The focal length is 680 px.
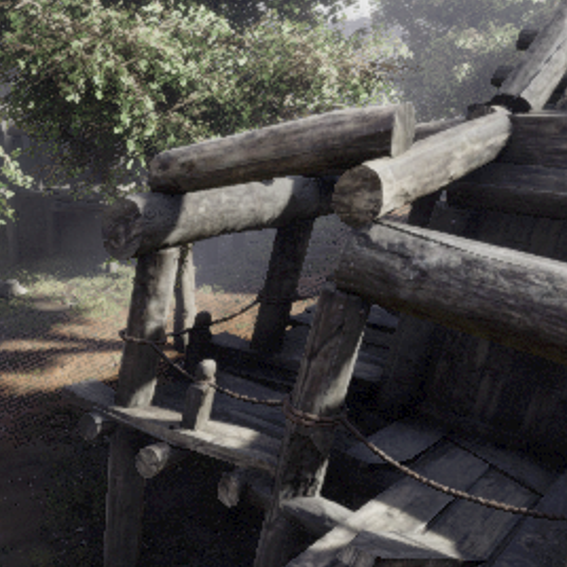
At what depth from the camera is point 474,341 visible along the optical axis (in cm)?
698

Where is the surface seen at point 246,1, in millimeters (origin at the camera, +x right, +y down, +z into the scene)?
(-861, -5662, 14740)

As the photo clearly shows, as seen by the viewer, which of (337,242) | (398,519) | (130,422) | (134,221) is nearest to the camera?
(398,519)

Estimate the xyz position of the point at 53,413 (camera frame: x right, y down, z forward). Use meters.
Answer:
(-4.69, 2.67, 13.10)

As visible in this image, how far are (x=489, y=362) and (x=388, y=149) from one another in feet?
9.28

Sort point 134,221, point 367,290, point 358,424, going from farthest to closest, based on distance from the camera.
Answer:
point 358,424
point 134,221
point 367,290

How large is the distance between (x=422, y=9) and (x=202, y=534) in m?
20.2

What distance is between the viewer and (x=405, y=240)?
16.1 ft

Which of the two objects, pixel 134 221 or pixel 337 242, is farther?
pixel 337 242

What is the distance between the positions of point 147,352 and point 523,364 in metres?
3.69

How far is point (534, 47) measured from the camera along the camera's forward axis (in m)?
7.43

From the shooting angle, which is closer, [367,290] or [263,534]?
[367,290]

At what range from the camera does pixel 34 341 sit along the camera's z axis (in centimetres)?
1692

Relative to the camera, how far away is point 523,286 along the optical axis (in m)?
4.40

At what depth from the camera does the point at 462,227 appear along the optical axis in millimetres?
6885

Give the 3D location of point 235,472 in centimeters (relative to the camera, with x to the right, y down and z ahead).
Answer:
(-44, 172, 592)

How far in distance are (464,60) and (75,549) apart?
2064 centimetres

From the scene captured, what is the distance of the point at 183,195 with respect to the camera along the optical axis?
6.64 meters

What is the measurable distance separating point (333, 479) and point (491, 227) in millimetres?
2813

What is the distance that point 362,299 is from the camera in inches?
205

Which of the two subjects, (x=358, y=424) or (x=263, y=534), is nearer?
(x=263, y=534)

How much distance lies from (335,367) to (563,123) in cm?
294

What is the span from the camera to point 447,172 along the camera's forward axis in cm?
565
